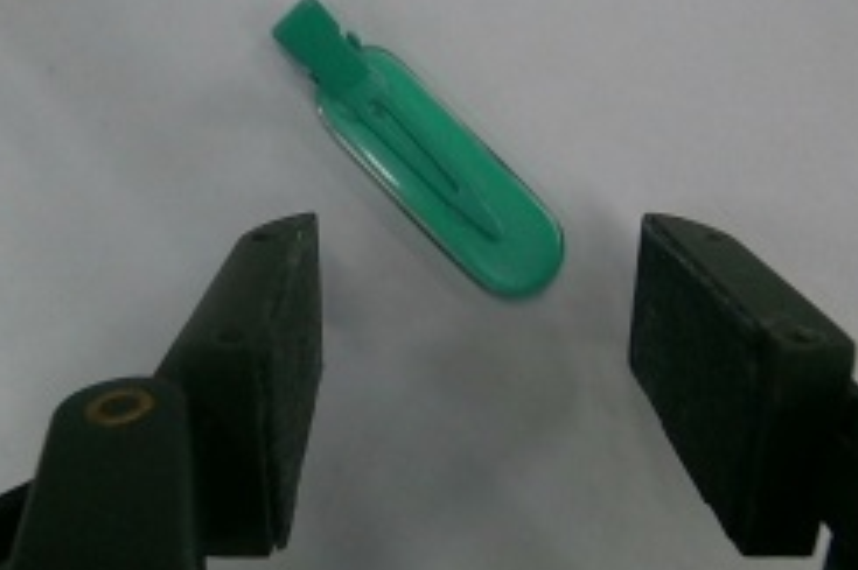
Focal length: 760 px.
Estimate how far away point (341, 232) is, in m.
0.115
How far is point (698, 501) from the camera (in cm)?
11.6
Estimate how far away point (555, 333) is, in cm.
11.5
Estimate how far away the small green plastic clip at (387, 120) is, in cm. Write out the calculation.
True size: about 5.2 cm
Opposite edges: (286, 19), (548, 282)
Apparent size = sqrt((548 - 286)^2 + (282 - 19)^2) = 371 px
Distance = focal length * true size / apparent size = 760 * 5.2 / 371 = 10.7 cm
